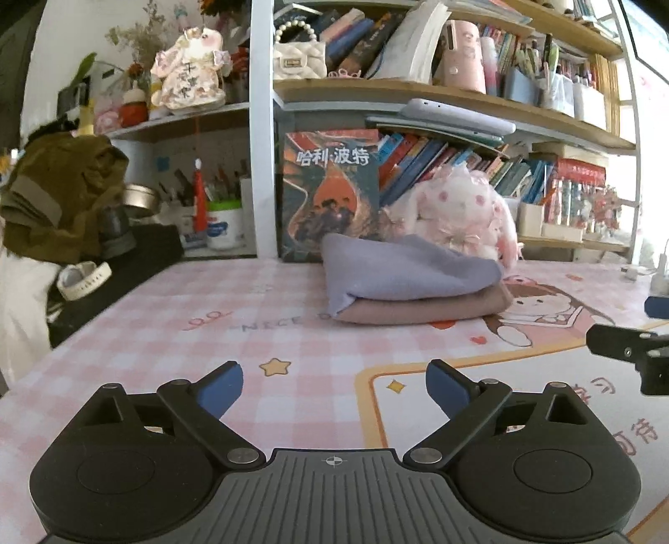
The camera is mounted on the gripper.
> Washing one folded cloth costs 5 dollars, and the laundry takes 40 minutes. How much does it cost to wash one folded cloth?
Washing one folded cloth costs 5 dollars.
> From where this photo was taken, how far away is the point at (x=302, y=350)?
About 27.0 cm.
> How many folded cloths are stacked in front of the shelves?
Two
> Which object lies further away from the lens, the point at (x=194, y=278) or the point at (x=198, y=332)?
The point at (x=194, y=278).
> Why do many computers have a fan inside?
The fan moves air through the computer to keep its parts from overheating.
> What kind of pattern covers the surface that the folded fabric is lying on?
A pink and white checked pattern with cartoon drawings
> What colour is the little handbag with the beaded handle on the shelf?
Cream white
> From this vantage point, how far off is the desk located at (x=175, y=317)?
About 32.8 cm.
